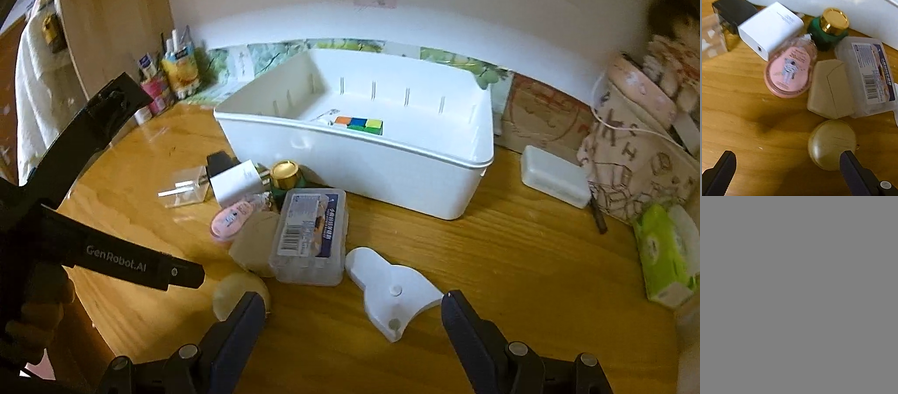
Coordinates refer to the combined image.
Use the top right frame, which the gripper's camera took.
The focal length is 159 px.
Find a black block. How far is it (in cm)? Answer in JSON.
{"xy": [733, 11], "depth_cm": 14.8}
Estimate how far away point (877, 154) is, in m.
0.177
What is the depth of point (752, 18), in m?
0.147
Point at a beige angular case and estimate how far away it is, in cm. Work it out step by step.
Pixel: (829, 90)
Edges: (821, 60), (833, 119)
Size in the image = sqrt((833 - 821)**2 + (119 - 60)**2) = 60 px
Actual size ~ 6.0 cm
Distance = focal length * actual size / size in the image = 159 * 6.0 / 60 = 15.9 cm
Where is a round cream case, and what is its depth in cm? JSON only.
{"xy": [831, 142], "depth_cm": 15.5}
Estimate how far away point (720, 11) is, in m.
0.147
